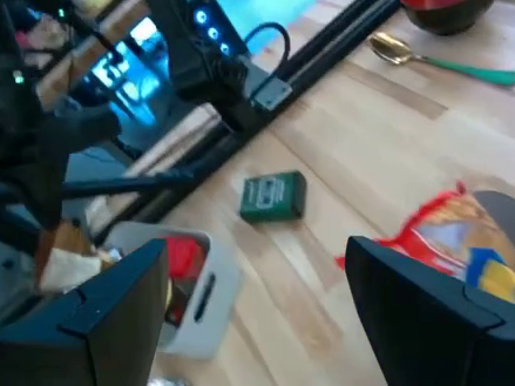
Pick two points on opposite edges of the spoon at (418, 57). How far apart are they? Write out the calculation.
Physical span ≈ 19.4 cm
Opposite edges: (368, 42), (512, 85)
Apparent span = sqrt((512 - 368)^2 + (85 - 42)^2) = 150 px
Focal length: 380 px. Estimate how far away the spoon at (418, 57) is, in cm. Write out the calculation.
Depth = focal length * physical span / apparent span = 380 * 19.4 / 150 = 49.1 cm
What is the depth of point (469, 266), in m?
0.244
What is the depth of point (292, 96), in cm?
60.0
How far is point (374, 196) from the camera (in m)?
0.444
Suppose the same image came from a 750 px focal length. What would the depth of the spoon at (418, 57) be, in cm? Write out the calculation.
Depth = focal length * physical span / apparent span = 750 * 19.4 / 150 = 97.0 cm
